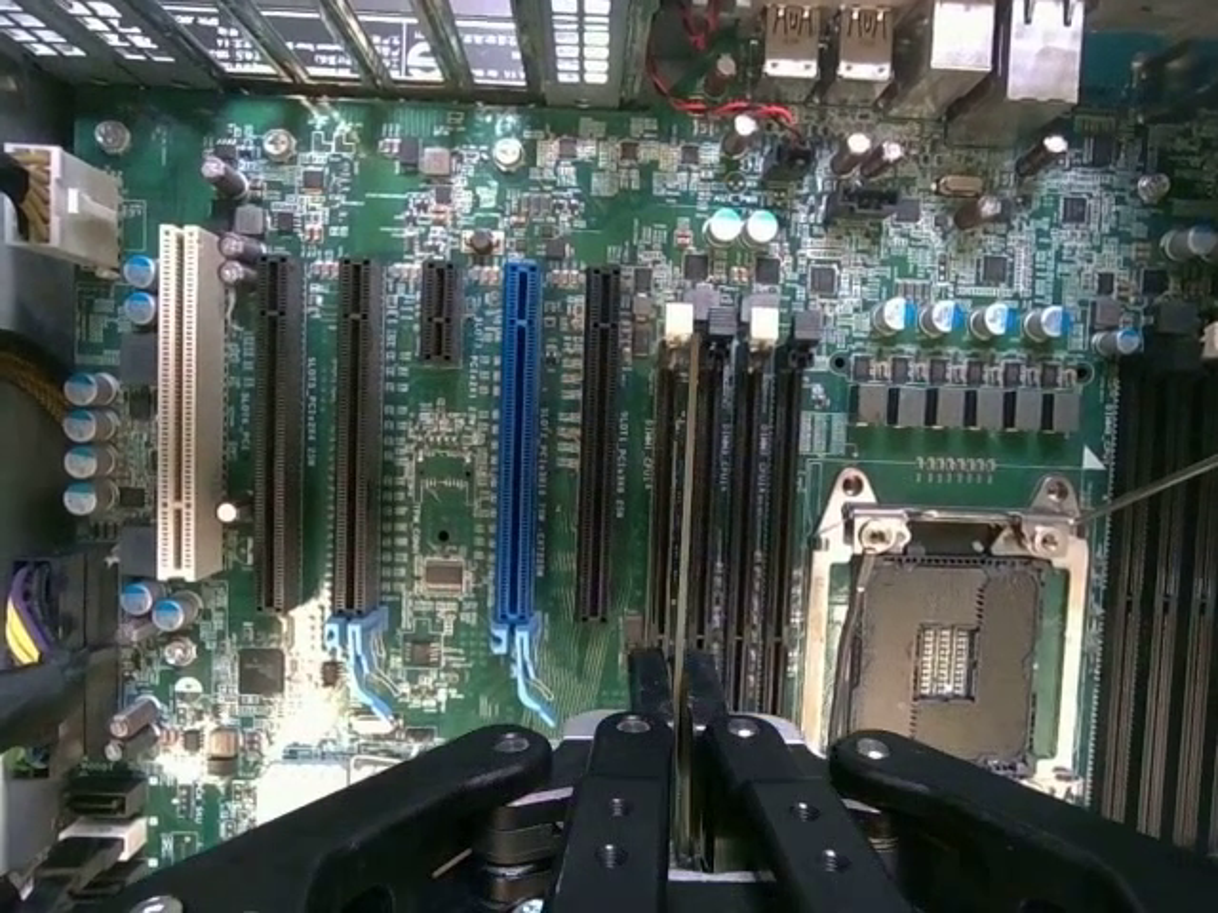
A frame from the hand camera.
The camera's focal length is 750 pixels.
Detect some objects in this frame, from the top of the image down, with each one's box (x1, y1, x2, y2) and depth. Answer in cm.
- green computer motherboard: [76, 93, 1155, 864], 19.7 cm
- white power connector: [4, 143, 122, 272], 16.9 cm
- white expansion slot: [156, 224, 225, 582], 17.6 cm
- black expansion slot: [253, 255, 306, 612], 18.2 cm
- black expansion slot: [331, 259, 384, 614], 18.1 cm
- black expansion slot: [417, 261, 464, 367], 18.3 cm
- blue expansion slot: [491, 261, 554, 725], 18.7 cm
- black expansion slot: [577, 266, 620, 622], 18.7 cm
- black expansion slot: [759, 339, 813, 715], 18.3 cm
- black memory slot: [683, 339, 731, 651], 19.2 cm
- black memory slot: [649, 346, 678, 645], 19.4 cm
- black memory slot: [723, 354, 767, 711], 19.2 cm

